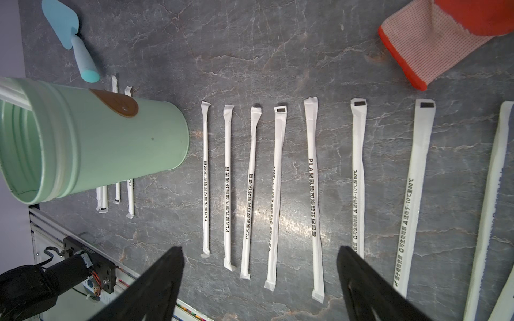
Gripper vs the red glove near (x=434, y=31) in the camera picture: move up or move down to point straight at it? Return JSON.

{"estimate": "up"}

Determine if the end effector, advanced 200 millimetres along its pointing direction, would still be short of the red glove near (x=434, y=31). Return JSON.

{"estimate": false}

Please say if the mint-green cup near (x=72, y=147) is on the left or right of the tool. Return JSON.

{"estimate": "left"}

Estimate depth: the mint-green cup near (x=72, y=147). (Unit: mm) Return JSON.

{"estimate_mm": 156}

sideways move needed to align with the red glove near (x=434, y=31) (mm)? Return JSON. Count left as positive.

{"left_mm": -154}

